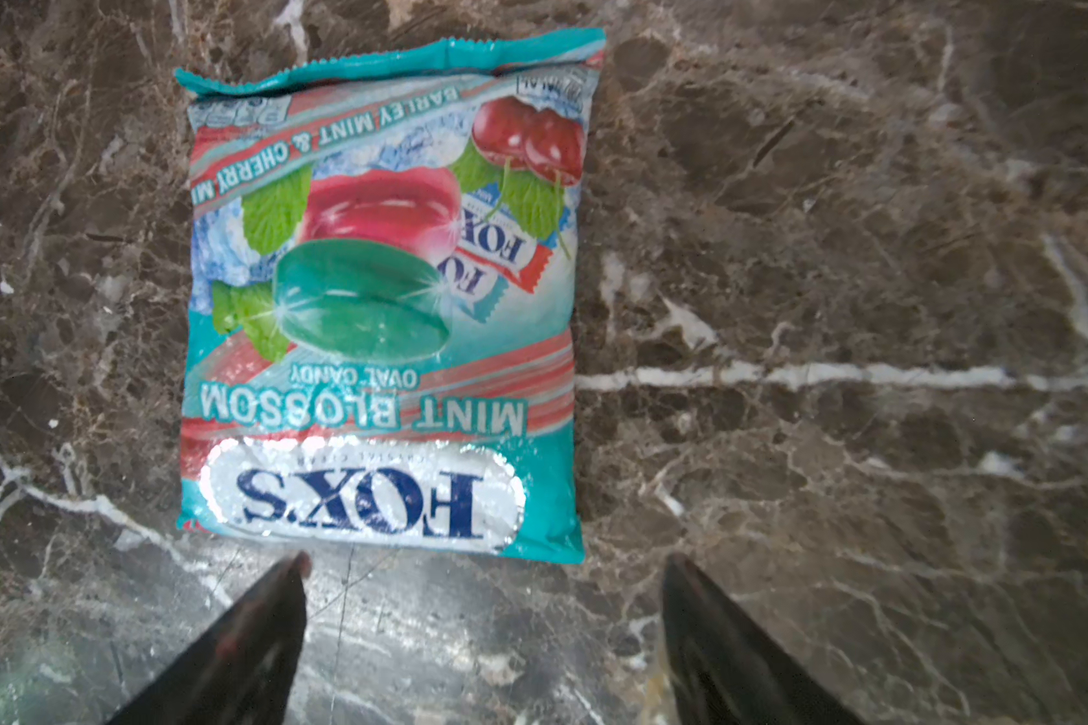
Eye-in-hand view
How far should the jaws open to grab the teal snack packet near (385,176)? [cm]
Best guess: 11.0 centimeters.
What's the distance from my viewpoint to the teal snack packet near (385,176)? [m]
Depth: 0.118 meters.
